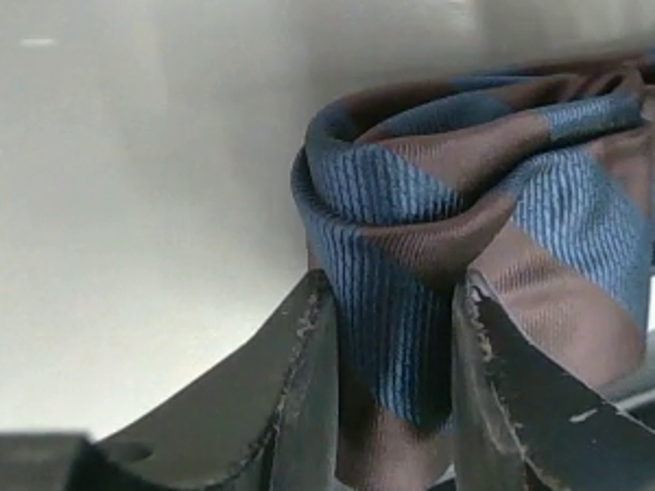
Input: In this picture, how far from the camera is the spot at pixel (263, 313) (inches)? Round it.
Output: That's 7 in.
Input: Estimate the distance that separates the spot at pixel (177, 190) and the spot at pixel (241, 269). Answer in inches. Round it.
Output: The distance is about 1 in.
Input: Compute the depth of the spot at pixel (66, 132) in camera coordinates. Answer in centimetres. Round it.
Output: 16 cm.
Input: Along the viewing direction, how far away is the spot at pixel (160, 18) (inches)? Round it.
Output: Close to 6 in.
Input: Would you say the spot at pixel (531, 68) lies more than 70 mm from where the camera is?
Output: yes
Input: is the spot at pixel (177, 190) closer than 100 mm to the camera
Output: no
